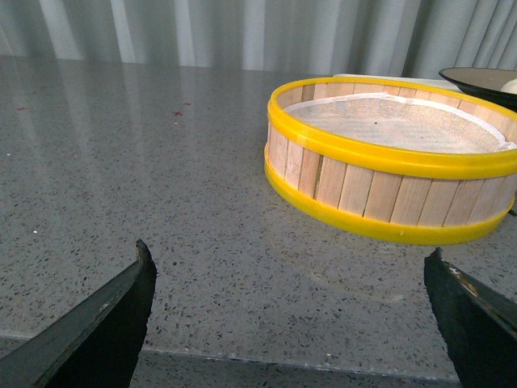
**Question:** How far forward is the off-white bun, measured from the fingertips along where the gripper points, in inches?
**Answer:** ~12.9 inches

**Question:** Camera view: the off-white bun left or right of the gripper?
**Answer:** right

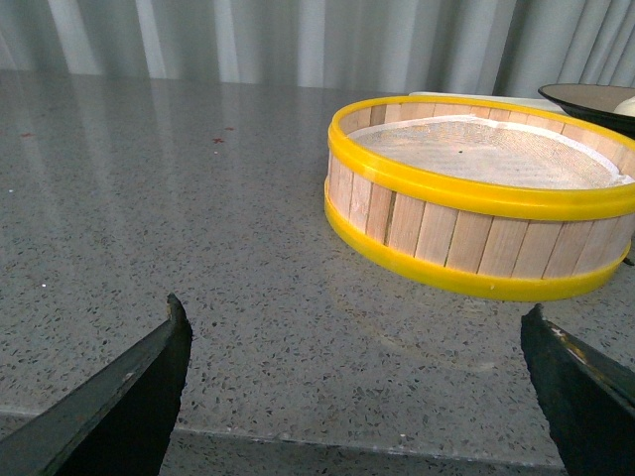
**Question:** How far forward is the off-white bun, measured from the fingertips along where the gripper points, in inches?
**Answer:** ~12.9 inches

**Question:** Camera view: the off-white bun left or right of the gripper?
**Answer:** right

